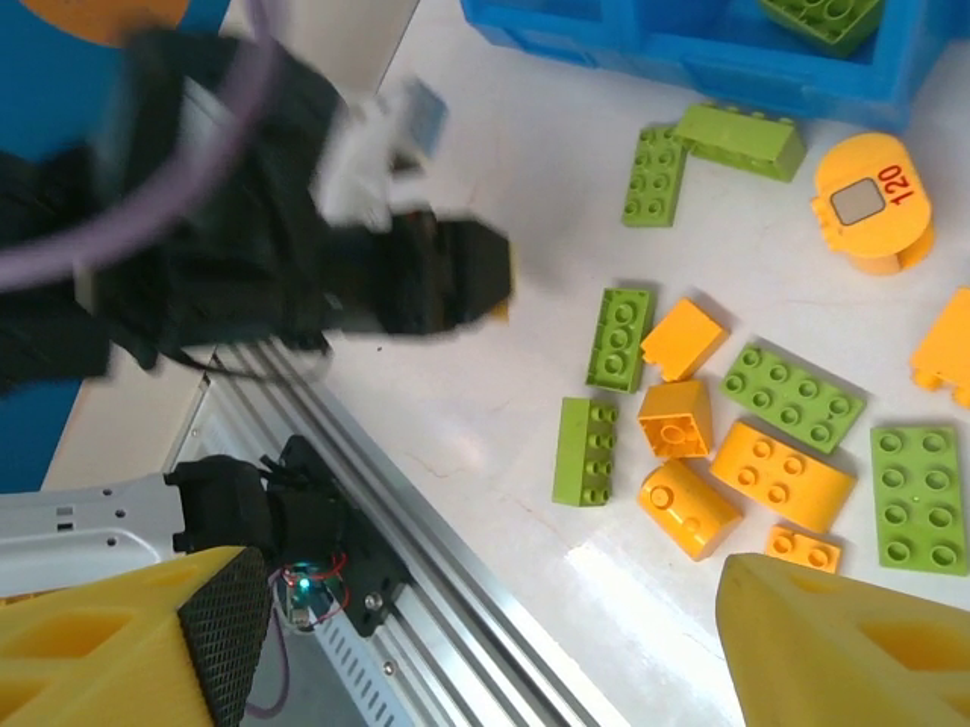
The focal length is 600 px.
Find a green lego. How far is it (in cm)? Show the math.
Position in the image: (584, 455)
Endpoints: (581, 504), (588, 400)
Size in the image = √((588 - 581)² + (504 - 400)²) = 104 px
True size ≈ 6.1 cm
Depth = focal length × true size / size in the image = 600 × 6.1 / 104 = 35.2 cm
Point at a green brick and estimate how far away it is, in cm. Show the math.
Position in the image: (914, 458)
Endpoints: (912, 428), (924, 570)
Size in the image = √((924 - 912)² + (570 - 428)²) = 143 px
True size ≈ 6.2 cm
Depth = focal length × true size / size in the image = 600 × 6.2 / 143 = 26.0 cm
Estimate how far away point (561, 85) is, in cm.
44.7
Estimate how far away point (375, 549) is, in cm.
47.8
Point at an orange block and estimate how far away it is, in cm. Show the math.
Position in the image: (691, 514)
Endpoints: (664, 530), (709, 485)
Size in the image = √((709 - 664)² + (530 - 485)²) = 64 px
True size ≈ 3.4 cm
Depth = focal length × true size / size in the image = 600 × 3.4 / 64 = 31.9 cm
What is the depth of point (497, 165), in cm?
47.5
